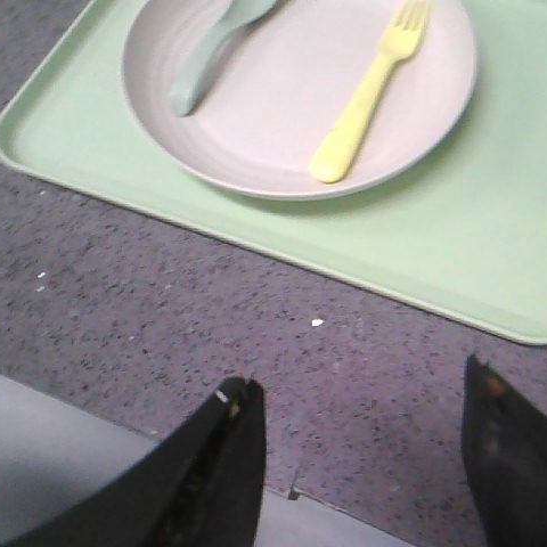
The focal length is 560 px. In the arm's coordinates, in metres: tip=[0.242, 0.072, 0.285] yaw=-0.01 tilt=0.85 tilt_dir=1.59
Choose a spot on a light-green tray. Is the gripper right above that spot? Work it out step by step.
Light-green tray: at (488, 236)
Where the gripper would land: (378, 499)
Offset right in the picture ≈ 0.070 m
Offset up in the picture ≈ 0.140 m
Picture right, in the arm's axes = (cos(yaw), sin(yaw)) = (cos(-0.01), sin(-0.01)) = (1.000, -0.010)
Picture up, in the arm's axes = (-sin(yaw), cos(yaw)) = (0.010, 1.000)
Move = offset right * picture right + offset up * picture up = 0.070 * (1.000, -0.010) + 0.140 * (0.010, 1.000) = (0.071, 0.139) m
New position = tip + move = (0.242, 0.072) + (0.071, 0.139) = (0.313, 0.211) m
Length of the move = sqrt(0.071^2 + 0.139^2) = 0.156 m
Lined up (within 0.02 m)? 0.156 >= 0.02, so no
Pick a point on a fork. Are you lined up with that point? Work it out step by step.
Fork: at (334, 156)
Where the gripper would land: (378, 499)
Offset right in the picture ≈ -0.019 m
Offset up in the picture ≈ 0.192 m
Picture right, in the arm's axes = (cos(yaw), sin(yaw)) = (cos(-0.01), sin(-0.01)) = (1.000, -0.010)
Picture up, in the arm's axes = (-sin(yaw), cos(yaw)) = (0.010, 1.000)
Move = offset right * picture right + offset up * picture up = -0.019 * (1.000, -0.010) + 0.192 * (0.010, 1.000) = (-0.017, 0.192) m
New position = tip + move = (0.242, 0.072) + (-0.017, 0.192) = (0.225, 0.264) m
Length of the move = sqrt((-0.017)^2 + 0.192^2) = 0.193 m
Lined up (within 0.02 m)? 0.193 >= 0.02, so no
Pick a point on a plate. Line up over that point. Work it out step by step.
Plate: at (291, 71)
Where the gripper would land: (378, 499)
Offset right in the picture ≈ -0.050 m
Offset up in the picture ≈ 0.272 m
Picture right, in the arm's axes = (cos(yaw), sin(yaw)) = (cos(-0.01), sin(-0.01)) = (1.000, -0.010)
Picture up, in the arm's axes = (-sin(yaw), cos(yaw)) = (0.010, 1.000)
Move = offset right * picture right + offset up * picture up = -0.050 * (1.000, -0.010) + 0.272 * (0.010, 1.000) = (-0.047, 0.273) m
New position = tip + move = (0.242, 0.072) + (-0.047, 0.273) = (0.195, 0.345) m
Length of the move = sqrt((-0.047)^2 + 0.273^2) = 0.277 m
Lined up to begin with (within 0.02 m)? 0.277 >= 0.02, so no
